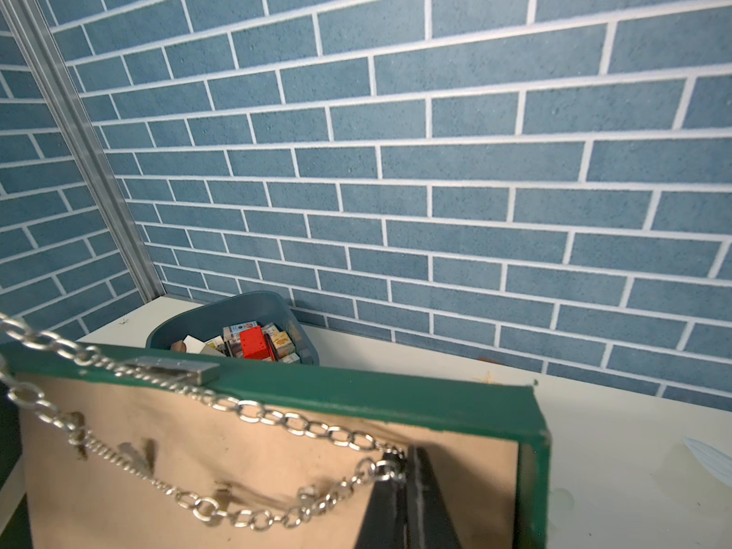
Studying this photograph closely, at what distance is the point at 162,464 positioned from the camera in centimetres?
14.0

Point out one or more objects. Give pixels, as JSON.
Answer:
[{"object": "jewelry chain", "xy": [259, 410]}]

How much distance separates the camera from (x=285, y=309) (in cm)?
46.5

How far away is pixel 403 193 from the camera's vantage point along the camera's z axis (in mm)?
379

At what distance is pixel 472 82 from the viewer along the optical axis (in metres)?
0.298

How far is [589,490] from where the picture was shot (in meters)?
0.247

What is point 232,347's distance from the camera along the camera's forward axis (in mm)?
444

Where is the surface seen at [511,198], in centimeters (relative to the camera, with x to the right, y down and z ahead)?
(15.9, -7.6, 32.2)

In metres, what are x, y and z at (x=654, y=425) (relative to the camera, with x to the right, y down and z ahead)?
(0.303, 0.147, 0.288)

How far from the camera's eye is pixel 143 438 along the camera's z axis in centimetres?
14.1

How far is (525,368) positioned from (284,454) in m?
0.374

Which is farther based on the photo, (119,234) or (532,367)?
(119,234)

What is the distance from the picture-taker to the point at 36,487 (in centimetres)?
17.2

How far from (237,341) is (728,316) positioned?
0.571 m

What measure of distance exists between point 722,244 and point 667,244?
40mm

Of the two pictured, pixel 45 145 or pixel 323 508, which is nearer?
pixel 323 508

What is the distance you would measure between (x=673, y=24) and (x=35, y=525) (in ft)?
1.675

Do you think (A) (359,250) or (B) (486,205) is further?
(A) (359,250)
